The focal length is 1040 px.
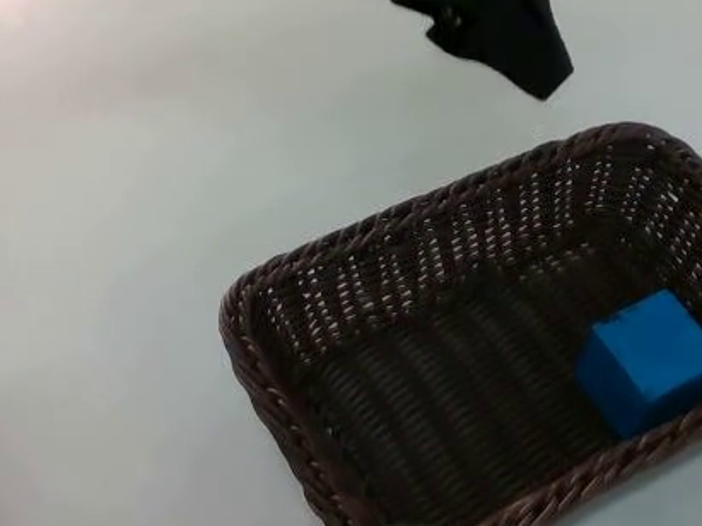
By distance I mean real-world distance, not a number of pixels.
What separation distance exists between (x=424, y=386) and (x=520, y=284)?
0.094m

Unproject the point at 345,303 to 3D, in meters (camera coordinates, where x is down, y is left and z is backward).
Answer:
(0.022, 0.003, -0.573)

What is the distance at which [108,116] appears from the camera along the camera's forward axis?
0.711m

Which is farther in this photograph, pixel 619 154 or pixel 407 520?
pixel 619 154

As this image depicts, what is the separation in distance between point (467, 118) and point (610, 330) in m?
0.240

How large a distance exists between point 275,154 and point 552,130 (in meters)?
0.188

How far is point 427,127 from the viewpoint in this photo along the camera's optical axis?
0.710 meters

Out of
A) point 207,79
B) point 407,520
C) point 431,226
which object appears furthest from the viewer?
point 207,79

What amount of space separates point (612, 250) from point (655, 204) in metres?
0.038

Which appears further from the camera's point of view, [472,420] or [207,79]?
[207,79]

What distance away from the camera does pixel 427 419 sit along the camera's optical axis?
553 mm

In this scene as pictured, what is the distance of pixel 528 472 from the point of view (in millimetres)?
533

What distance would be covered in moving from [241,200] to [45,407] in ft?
0.589

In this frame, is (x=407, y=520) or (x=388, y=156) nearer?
(x=407, y=520)

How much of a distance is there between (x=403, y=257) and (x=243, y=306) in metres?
0.099

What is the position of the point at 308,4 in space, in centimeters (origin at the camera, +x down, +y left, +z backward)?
(-19.2, 3.1, -79.1)

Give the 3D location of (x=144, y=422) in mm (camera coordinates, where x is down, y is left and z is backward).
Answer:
(86, 111, -563)

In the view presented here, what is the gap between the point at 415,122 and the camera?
2.338ft

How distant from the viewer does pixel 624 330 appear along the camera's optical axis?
523 millimetres

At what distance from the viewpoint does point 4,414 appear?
0.566 m

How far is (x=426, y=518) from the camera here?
1.695 ft

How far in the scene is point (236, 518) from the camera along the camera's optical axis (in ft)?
1.733

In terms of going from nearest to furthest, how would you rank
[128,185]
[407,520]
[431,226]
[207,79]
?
1. [407,520]
2. [431,226]
3. [128,185]
4. [207,79]
